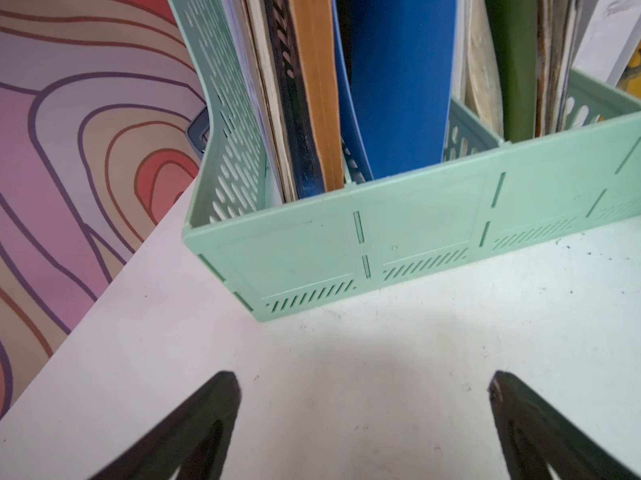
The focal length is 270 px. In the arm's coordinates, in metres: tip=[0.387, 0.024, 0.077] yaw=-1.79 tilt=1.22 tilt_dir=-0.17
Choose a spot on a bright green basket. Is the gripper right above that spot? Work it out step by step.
Bright green basket: pixel (298, 255)
Going straight down, the gripper lands at: (376, 427)
Offset right in the picture ≈ -0.036 m
Offset up in the picture ≈ 0.067 m
Picture right, in the arm's axes = (cos(yaw), sin(yaw)) = (cos(-1.79), sin(-1.79)) = (-0.217, -0.976)
Picture up, in the arm's axes = (-sin(yaw), cos(yaw)) = (0.976, -0.217)
Move = offset right × picture right + offset up × picture up = -0.036 × (-0.217, -0.976) + 0.067 × (0.976, -0.217) = (0.073, 0.021) m
Goal = tip + move = (0.387, 0.024) + (0.073, 0.021) = (0.460, 0.045) m
Length of the move = √(0.073² + 0.021²) = 0.076 m
Lined up (within 0.02 m)? 0.076 ≥ 0.02, so no
